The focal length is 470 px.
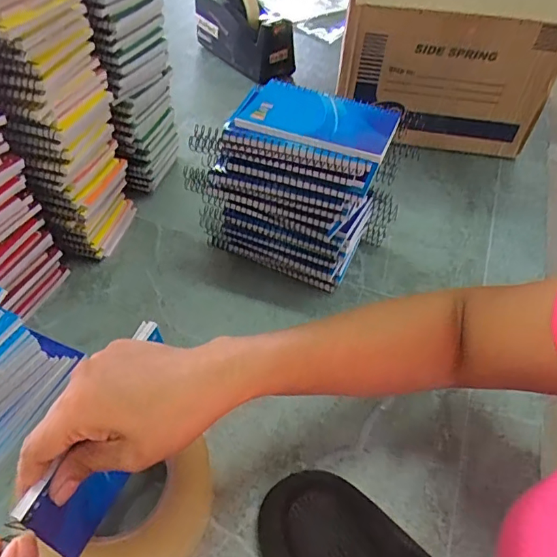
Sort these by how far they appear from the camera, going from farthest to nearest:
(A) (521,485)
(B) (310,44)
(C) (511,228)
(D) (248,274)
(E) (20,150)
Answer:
(B) (310,44) > (C) (511,228) > (D) (248,274) > (E) (20,150) > (A) (521,485)

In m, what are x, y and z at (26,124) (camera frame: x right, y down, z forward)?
(-0.220, -0.134, 0.415)

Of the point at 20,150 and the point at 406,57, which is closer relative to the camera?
the point at 20,150

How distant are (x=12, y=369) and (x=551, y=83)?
2.310 feet

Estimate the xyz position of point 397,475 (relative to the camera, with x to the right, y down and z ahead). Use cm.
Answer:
(9.7, 16.1, 38.7)

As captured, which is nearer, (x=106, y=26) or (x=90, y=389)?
(x=90, y=389)

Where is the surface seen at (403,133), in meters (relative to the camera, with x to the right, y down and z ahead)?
(0.178, -0.206, 0.674)

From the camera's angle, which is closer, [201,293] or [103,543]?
[103,543]

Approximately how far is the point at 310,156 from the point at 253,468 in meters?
0.257

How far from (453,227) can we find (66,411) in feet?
1.641

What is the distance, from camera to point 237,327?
466 mm

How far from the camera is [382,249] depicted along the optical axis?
55.1 centimetres

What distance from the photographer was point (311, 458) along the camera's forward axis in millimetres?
391

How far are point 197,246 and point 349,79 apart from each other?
0.322 m

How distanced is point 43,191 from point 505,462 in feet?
1.596

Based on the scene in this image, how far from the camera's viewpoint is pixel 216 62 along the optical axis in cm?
83.4

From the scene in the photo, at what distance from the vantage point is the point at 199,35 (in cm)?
88.4

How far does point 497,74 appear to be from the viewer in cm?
61.2

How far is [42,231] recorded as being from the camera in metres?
0.465

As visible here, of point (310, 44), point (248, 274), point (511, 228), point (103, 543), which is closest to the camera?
point (103, 543)

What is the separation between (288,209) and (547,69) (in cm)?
42.7

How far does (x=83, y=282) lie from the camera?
50.8cm

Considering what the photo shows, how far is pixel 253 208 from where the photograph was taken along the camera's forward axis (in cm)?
46.8
